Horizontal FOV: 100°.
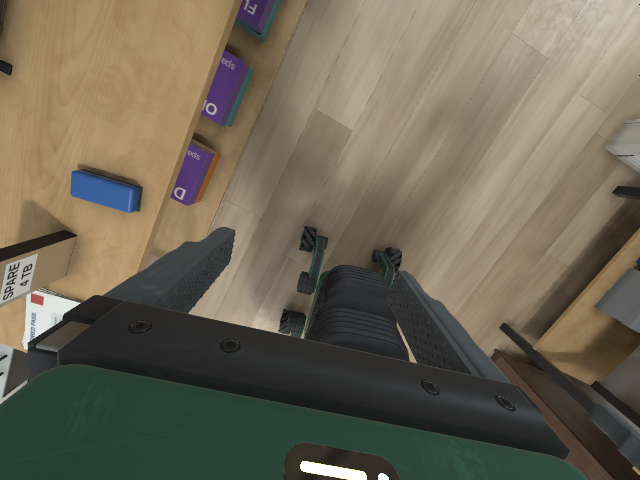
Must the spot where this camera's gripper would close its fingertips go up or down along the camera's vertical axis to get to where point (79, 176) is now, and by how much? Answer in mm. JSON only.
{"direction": "up", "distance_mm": 130}

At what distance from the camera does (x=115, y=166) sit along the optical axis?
505 mm

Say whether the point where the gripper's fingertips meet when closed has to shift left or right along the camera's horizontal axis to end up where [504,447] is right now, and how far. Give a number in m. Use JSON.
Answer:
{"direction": "right", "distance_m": 0.043}

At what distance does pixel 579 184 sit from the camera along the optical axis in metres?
1.261

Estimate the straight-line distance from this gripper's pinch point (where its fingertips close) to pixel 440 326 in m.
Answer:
0.087

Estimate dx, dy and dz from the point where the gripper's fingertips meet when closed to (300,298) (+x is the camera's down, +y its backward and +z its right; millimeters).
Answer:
(289, -1236, -98)

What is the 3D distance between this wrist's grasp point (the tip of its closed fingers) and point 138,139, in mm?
490

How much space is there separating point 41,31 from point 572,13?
1.662 meters

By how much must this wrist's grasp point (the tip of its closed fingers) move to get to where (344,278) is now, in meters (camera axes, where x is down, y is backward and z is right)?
(0.109, -0.706, 0.084)

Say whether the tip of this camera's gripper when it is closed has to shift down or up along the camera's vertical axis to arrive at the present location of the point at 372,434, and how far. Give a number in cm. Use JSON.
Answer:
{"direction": "down", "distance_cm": 1.9}

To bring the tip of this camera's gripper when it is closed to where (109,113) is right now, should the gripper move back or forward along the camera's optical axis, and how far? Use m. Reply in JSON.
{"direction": "forward", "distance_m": 0.294}

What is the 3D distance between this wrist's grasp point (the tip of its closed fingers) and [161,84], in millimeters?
482

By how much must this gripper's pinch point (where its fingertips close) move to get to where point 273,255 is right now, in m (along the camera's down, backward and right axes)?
(0.059, -1.164, -0.227)

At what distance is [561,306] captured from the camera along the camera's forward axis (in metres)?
1.452

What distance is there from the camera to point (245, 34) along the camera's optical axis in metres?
0.902

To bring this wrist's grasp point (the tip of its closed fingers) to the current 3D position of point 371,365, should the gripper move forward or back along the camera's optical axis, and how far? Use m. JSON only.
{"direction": "back", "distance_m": 0.115}

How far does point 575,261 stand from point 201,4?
5.982ft

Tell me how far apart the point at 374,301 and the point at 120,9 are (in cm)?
86.9

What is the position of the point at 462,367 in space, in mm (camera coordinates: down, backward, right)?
(48, -102, 54)

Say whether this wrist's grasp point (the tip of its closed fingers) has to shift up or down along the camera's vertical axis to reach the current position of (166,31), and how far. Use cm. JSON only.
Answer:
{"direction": "up", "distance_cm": 35.8}
